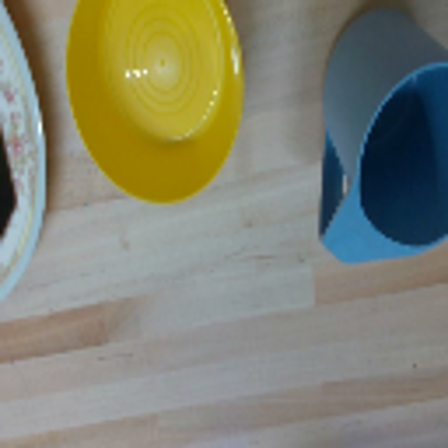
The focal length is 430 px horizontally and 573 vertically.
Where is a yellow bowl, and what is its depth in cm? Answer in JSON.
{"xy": [155, 89], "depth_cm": 34.2}
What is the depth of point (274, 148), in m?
0.35
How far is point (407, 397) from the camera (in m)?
0.44
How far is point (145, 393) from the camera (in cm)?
43.4
